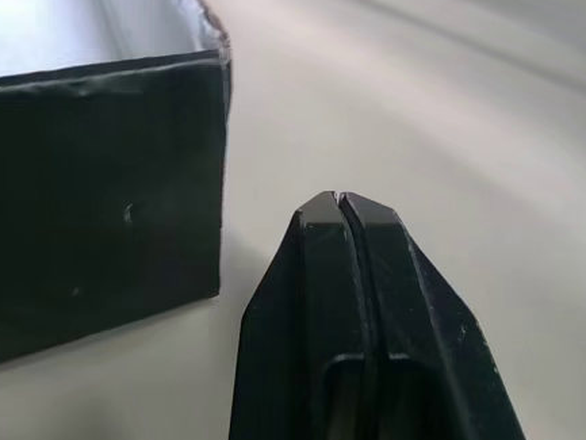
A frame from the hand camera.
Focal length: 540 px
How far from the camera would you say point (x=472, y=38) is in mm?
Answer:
236
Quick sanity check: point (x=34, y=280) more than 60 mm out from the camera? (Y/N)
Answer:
Y.
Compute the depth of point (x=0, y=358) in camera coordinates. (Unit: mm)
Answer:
115
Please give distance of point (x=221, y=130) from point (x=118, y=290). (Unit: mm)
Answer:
44
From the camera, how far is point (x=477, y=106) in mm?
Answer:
204
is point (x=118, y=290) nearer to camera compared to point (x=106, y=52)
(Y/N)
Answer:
Y.
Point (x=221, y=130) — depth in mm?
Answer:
97
